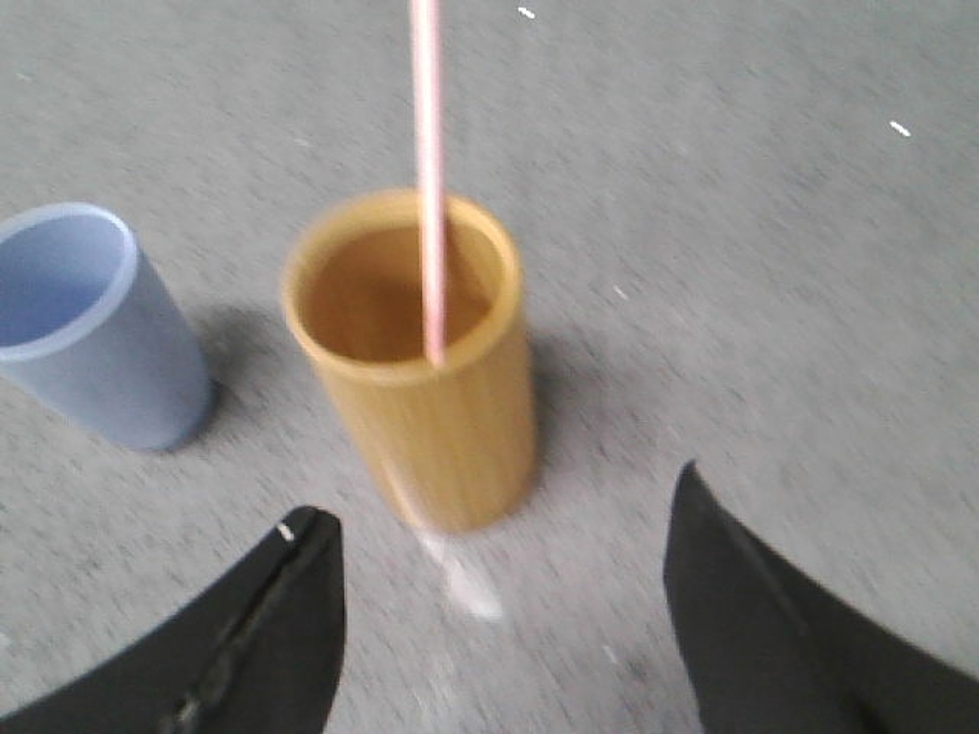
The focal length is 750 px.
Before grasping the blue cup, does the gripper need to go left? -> Yes.
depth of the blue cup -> 0.30 meters.
